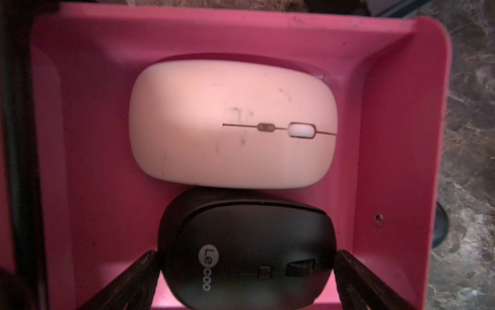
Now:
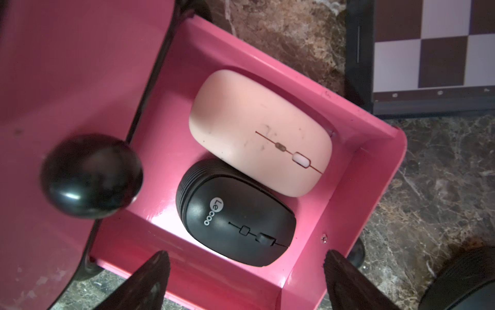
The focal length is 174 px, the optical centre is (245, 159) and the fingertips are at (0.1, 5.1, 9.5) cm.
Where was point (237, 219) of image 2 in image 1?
[247, 261]
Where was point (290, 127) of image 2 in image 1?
[267, 94]
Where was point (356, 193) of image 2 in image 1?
[393, 138]
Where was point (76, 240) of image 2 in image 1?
out of view
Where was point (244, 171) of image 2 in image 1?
[233, 185]
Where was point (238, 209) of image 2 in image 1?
[241, 247]
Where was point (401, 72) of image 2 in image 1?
out of view
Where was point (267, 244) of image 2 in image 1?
[306, 272]
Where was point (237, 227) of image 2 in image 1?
[251, 273]
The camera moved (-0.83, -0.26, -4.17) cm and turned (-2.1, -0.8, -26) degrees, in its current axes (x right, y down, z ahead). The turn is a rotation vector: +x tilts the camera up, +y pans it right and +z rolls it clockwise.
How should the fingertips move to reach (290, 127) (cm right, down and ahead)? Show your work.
In image 1: (267, 94)
Lens distortion: small
Corrected for the turn = (267, 94) rotated by (2.1, 0.8, 26) degrees = (298, 104)
Disparity in y = 104 - 127 = -23 px
Pixels from centre = 104 - 159 = -55 px
Depth = (focal length * move down - pixels from centre * move ahead) / disparity = (174 * (-0.26) - (-55) * (-4.17)) / (-23) = (-45.24 - 229.35) / (-23) = -274.59 / (-23) = 11.9 cm
Right of the camera = (x - centre x) * depth / focal length = (290 - 245) * 11.9 / 174 = 3.1 cm
Down from the camera = (y - centre y) * depth / focal length = (127 - 159) * 11.9 / 174 = -2.2 cm
Offset = (right, down, depth) - fingertips = (3.1, -2.2, 11.9) - (0.1, 5.1, 9.5) = (3.0, -7.3, 2.4) cm
Between the fingers? no
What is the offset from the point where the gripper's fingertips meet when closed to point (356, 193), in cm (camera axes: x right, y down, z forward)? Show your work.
In image 1: (393, 138)
Lens distortion: small
Corrected for the turn = (393, 138) rotated by (2.1, 0.8, 26) degrees = (392, 200)
Disparity in x = 392 - 356 = 36 px
Pixels from centre = 392 - 245 = 147 px
Depth = (focal length * move right - pixels from centre * move ahead) / disparity = (174 * (-0.83) - 147 * (-4.17)) / 36 = (-144.42 - (-612.99)) / 36 = 468.57 / 36 = 13.0 cm
Right of the camera ~ 8.4 cm
Down from the camera ~ 2.4 cm
Offset = (right, down, depth) - fingertips = (8.4, 2.4, 13.0) - (0.1, 5.1, 9.5) = (8.3, -2.7, 3.5) cm
Between the fingers? no
